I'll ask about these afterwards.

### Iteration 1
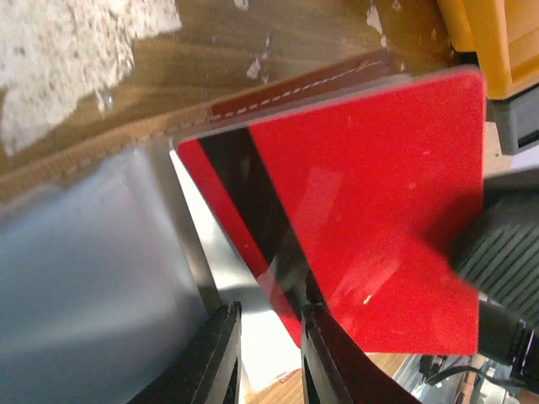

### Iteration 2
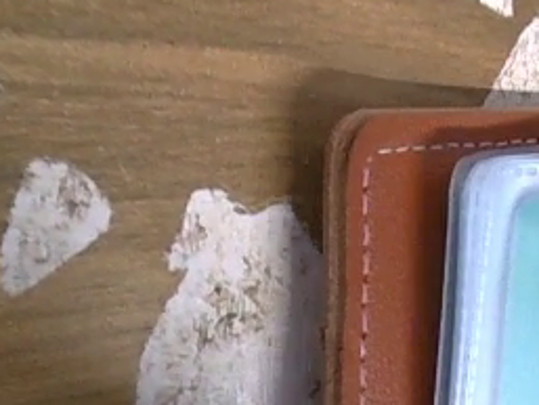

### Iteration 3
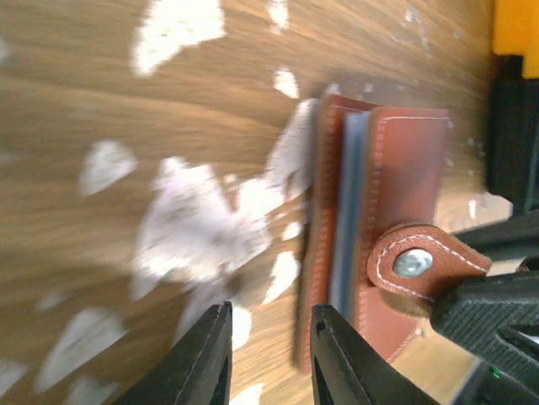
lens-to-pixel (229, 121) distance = 8.7 cm.
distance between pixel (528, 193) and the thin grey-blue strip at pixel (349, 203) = 21.8 cm.
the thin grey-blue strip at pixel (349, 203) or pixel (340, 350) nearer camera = Pixel (340, 350).
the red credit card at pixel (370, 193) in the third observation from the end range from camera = 6.3 cm.
